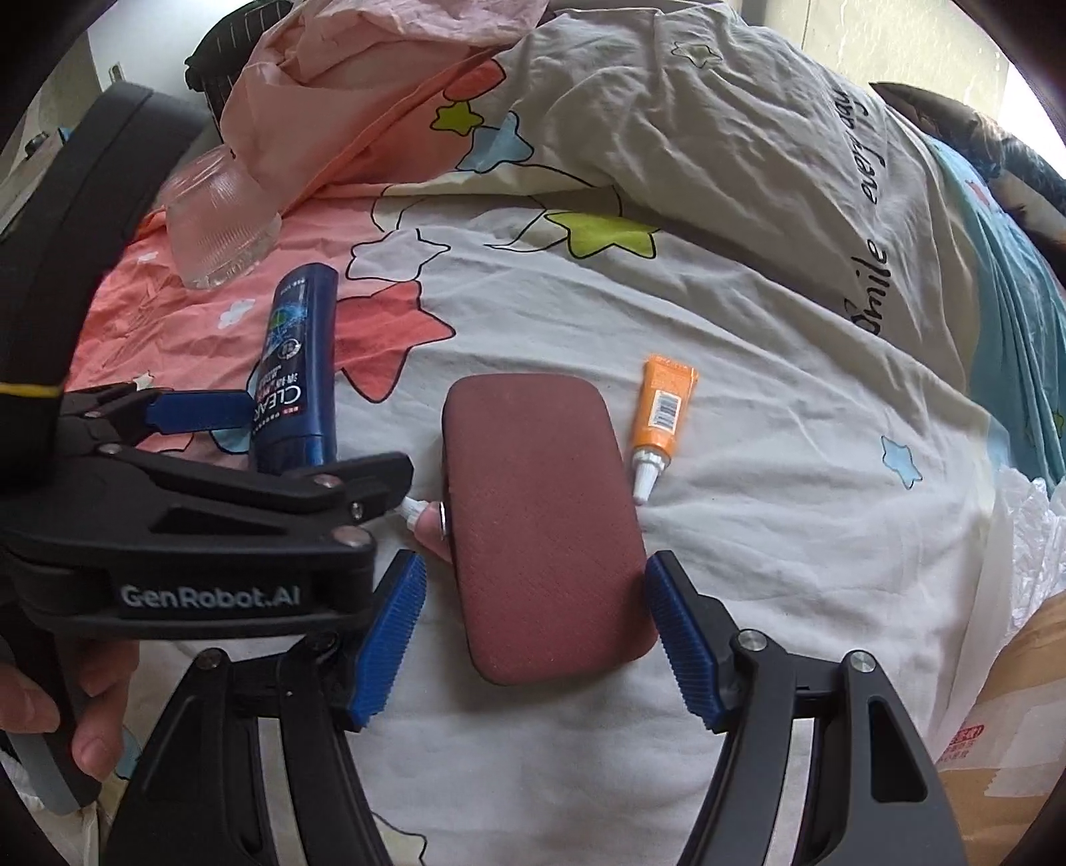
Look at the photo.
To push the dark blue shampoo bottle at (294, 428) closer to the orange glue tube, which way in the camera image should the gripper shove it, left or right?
Right

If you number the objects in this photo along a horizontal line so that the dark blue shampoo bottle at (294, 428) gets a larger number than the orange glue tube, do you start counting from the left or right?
Right

